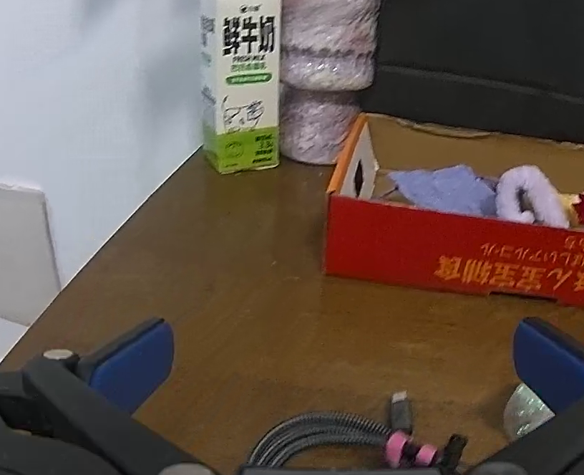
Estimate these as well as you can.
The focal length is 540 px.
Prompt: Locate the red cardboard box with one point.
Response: x=519, y=265

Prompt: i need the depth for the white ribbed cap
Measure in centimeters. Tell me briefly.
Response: This photo doesn't show any white ribbed cap.

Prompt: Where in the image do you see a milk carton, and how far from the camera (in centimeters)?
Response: x=240, y=79, 54.2 centimetres

